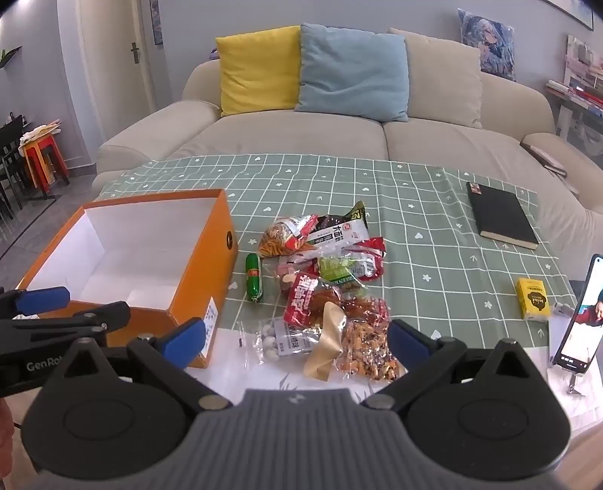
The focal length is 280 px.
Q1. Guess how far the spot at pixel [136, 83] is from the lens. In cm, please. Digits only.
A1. 211.5

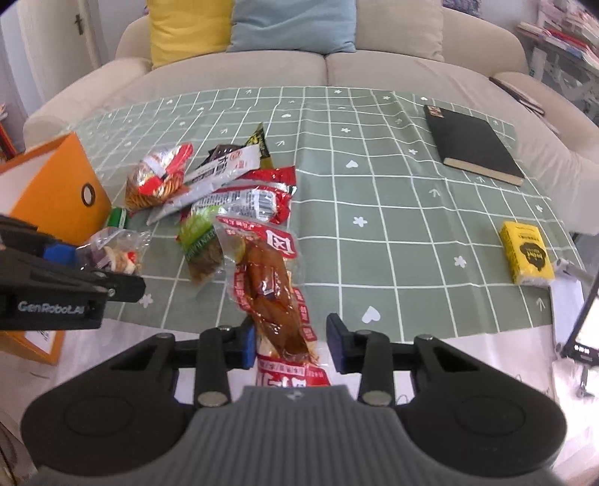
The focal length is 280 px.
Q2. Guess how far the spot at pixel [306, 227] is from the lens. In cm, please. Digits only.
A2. 25.8

